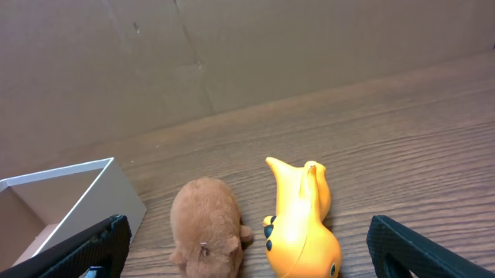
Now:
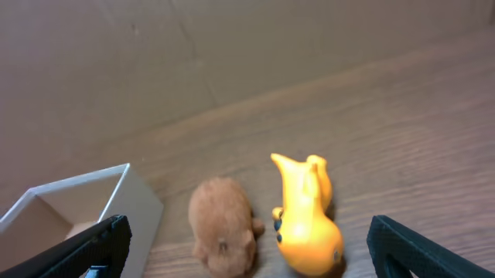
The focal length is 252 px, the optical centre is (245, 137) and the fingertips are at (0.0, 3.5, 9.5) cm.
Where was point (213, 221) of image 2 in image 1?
[196, 221]
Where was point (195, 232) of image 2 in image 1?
[175, 232]
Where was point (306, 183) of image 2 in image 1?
[303, 186]
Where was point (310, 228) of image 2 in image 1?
[305, 236]
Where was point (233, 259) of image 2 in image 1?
[215, 268]
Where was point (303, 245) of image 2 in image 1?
[296, 253]
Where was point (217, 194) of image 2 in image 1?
[204, 193]
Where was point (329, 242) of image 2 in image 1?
[325, 253]
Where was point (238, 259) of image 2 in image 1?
[221, 268]
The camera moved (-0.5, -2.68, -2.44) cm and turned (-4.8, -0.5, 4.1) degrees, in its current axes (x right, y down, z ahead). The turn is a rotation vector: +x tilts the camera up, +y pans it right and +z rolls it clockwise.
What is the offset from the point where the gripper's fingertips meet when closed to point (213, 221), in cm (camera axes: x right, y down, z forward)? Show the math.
Match in image 1: (196, 221)
Lens distortion: small
Without the rotation = (196, 221) rotated by (4.8, 0.5, -4.1) degrees = (205, 201)
Disparity in y = 201 − 221 = -20 px
Pixels from centre = 201 − 137 = 64 px
Depth = (focal length × move down − pixels from centre × move ahead) ÷ disparity = (252 × (-2.68) − 64 × (-2.44)) ÷ (-20) = (-675.36 − (-156.16)) ÷ (-20) = -519.2 ÷ (-20) = 26.0 cm
Right of the camera = (x − centre x) × depth ÷ focal length = (213 − 245) × 26.0 ÷ 252 = -3.3 cm
Down from the camera = (y − centre y) × depth ÷ focal length = (221 − 137) × 26.0 ÷ 252 = 8.7 cm
Offset = (right, down, depth) − fingertips = (-3.3, 8.7, 26.0) − (0.0, 3.5, 9.5) = (-3.3, 5.2, 16.5) cm
Would closing now pinch that exact spot? no
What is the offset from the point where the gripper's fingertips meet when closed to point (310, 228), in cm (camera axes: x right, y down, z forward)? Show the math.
Match in image 1: (305, 236)
Lens distortion: small
Without the rotation = (305, 236) rotated by (4.8, 0.5, -4.1) degrees = (312, 208)
Disparity in y = 208 − 228 = -20 px
Pixels from centre = 208 − 137 = 71 px
Depth = (focal length × move down − pixels from centre × move ahead) ÷ disparity = (252 × (-2.68) − 71 × (-2.44)) ÷ (-20) = (-675.36 − (-173.24)) ÷ (-20) = -502.12 ÷ (-20) = 25.1 cm
Right of the camera = (x − centre x) × depth ÷ focal length = (310 − 245) × 25.1 ÷ 252 = 6.5 cm
Down from the camera = (y − centre y) × depth ÷ focal length = (228 − 137) × 25.1 ÷ 252 = 9.1 cm
Offset = (right, down, depth) − fingertips = (6.5, 9.1, 25.1) − (0.0, 3.5, 9.5) = (6.5, 5.6, 15.6) cm
Would closing now pinch that exact spot? no
